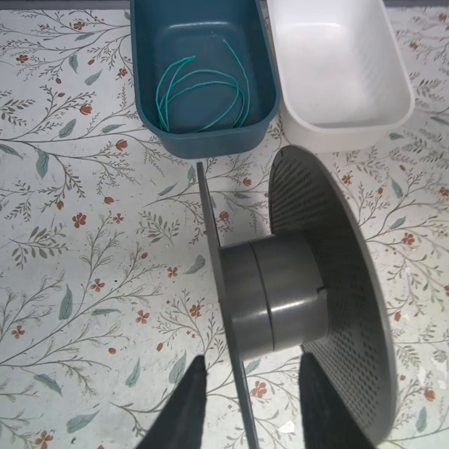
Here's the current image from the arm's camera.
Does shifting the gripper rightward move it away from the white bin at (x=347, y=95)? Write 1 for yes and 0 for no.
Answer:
0
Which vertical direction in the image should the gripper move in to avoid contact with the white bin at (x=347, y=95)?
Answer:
down
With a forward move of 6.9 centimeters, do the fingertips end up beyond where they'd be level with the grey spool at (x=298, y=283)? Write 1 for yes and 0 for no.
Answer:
1
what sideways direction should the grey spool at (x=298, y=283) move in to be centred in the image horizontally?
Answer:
left
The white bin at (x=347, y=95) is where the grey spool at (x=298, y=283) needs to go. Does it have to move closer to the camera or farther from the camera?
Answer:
farther
